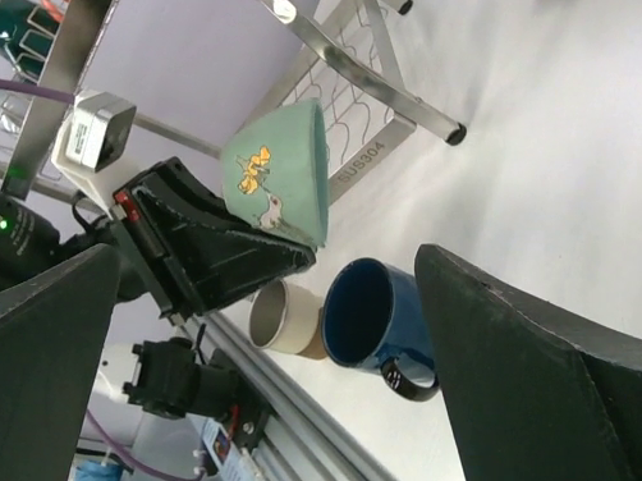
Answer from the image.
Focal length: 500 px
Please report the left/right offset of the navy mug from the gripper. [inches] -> 3.6 in right
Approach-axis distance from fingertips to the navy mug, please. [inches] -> 4.4 in
